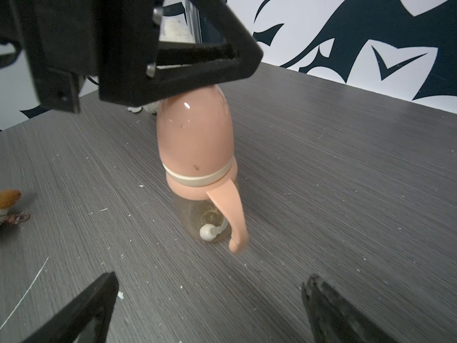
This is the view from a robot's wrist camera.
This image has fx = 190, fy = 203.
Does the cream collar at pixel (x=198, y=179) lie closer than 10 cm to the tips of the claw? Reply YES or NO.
YES.
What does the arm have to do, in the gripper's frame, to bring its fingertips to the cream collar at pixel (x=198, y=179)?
Left: 1.4 cm, up: 2.5 cm, forward: 5.4 cm.
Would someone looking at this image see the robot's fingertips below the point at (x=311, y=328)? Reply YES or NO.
NO.
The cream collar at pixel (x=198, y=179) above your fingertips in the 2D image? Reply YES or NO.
YES.
